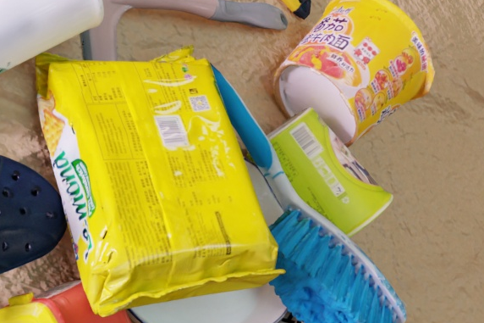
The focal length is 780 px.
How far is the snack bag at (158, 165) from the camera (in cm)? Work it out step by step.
Edges: (126, 61), (187, 297)
Physical span ≈ 19.8 cm
Span in the image = sqrt((187 - 126)^2 + (297 - 61)^2) = 244 px
Depth = focal length * physical span / span in the image = 780 * 19.8 / 244 = 63.3 cm
